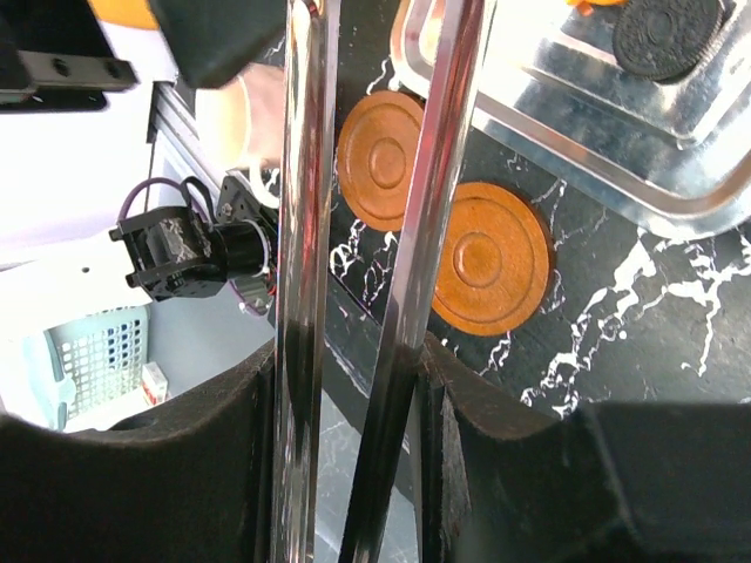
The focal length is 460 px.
how far to the silver steel tray at pixel (x=658, y=151) from the fingertips
Report lengths in mm. Use a full sentence.
Right now, the silver steel tray at pixel (x=658, y=151) is 207 mm from the gripper tips.
